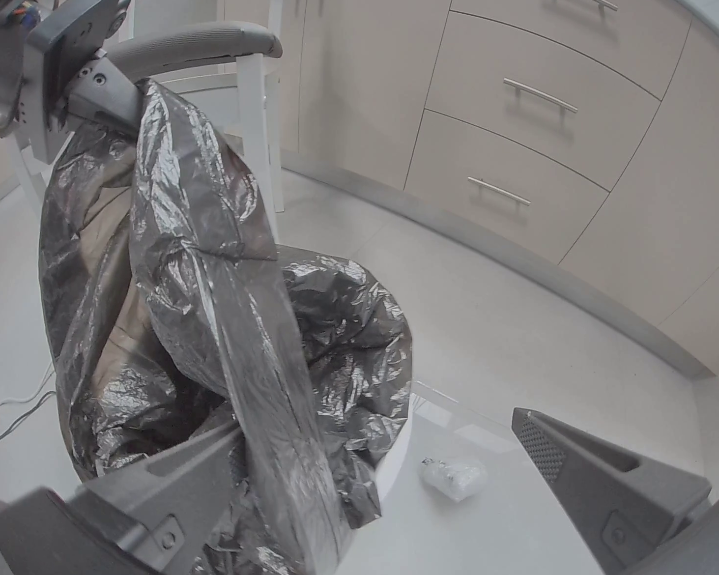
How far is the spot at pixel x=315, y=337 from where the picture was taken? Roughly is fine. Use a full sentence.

The photo places the spot at pixel x=315, y=337 at a depth of 22 cm.

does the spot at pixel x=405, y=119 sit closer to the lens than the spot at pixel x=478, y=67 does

No.

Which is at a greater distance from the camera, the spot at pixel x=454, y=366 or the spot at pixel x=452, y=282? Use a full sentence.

Of the spot at pixel x=454, y=366 and the spot at pixel x=452, y=282, the one with the larger depth is the spot at pixel x=452, y=282.

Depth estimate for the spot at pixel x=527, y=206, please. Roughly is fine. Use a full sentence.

From the lens, the spot at pixel x=527, y=206 is about 50 cm away.

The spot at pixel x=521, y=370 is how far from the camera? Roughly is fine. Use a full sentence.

The spot at pixel x=521, y=370 appears at a camera distance of 46 cm.

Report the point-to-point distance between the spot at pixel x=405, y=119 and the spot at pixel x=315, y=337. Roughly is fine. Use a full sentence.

The distance separating the spot at pixel x=405, y=119 and the spot at pixel x=315, y=337 is roughly 56 cm.

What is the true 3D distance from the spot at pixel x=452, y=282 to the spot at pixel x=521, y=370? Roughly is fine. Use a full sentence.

The straight-line distance between the spot at pixel x=452, y=282 and the spot at pixel x=521, y=370 is 26 cm.

